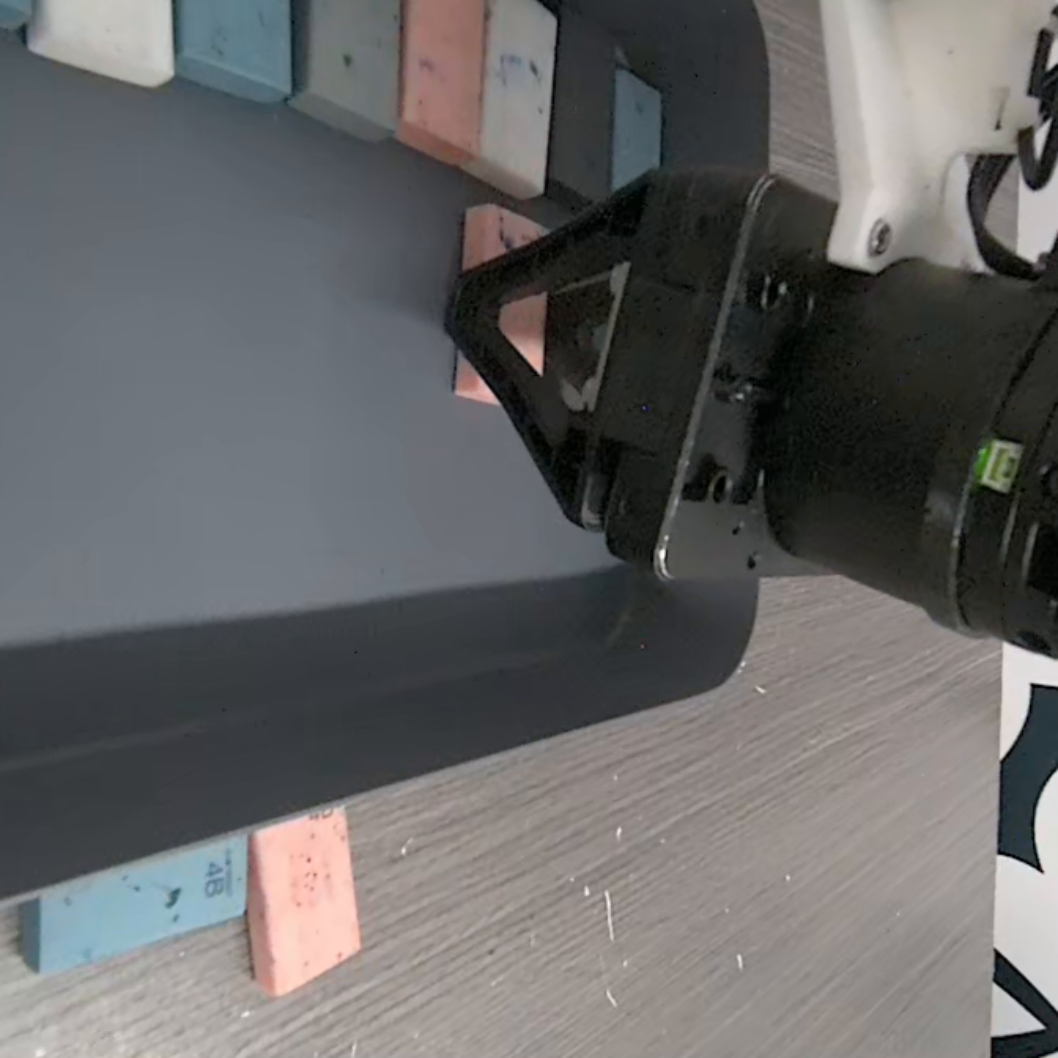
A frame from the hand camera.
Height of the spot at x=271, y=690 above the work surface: 0.000 m
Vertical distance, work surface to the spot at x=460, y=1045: 0.000 m
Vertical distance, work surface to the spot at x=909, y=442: 0.131 m
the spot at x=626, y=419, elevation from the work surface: 0.090 m
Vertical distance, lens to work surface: 0.197 m
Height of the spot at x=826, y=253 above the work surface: 0.111 m
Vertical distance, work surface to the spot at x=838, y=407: 0.118 m
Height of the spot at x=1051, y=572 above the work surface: 0.152 m
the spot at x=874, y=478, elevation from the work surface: 0.125 m
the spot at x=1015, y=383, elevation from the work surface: 0.145 m
